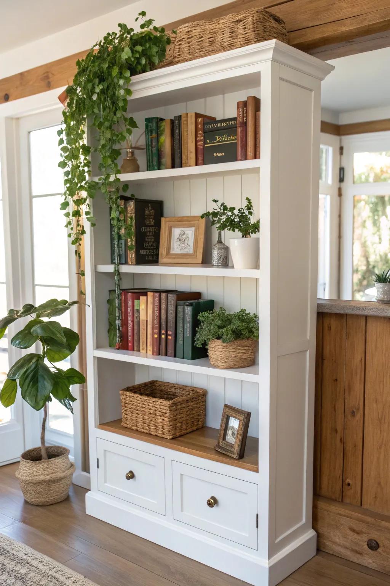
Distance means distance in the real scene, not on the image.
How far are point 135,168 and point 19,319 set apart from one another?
137 cm

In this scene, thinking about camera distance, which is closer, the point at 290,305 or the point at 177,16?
the point at 290,305

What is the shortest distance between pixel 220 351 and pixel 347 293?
1.75 m

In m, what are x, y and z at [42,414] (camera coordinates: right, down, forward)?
(-0.99, 0.78, 3.53)

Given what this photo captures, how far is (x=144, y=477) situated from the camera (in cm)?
252

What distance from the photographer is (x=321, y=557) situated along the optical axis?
234cm

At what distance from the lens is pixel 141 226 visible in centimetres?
262

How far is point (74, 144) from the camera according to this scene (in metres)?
2.50

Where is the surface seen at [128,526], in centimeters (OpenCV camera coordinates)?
(-31, 109, 256)

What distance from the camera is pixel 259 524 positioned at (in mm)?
2107

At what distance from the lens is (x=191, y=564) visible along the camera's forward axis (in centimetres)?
228

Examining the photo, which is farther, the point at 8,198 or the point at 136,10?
the point at 8,198

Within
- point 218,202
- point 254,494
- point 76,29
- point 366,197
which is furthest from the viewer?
point 366,197

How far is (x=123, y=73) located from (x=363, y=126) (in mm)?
1869

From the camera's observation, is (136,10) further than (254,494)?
Yes

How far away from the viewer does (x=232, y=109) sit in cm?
244

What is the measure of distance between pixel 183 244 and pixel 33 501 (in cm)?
157

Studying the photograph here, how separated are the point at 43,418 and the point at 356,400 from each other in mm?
1637

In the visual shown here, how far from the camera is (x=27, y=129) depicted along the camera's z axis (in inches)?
135

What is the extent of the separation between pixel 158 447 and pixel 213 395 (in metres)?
0.36

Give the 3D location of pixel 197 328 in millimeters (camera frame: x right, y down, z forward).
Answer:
(12, 153, 2381)

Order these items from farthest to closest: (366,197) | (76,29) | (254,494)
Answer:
(366,197)
(76,29)
(254,494)

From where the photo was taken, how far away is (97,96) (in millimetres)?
2414
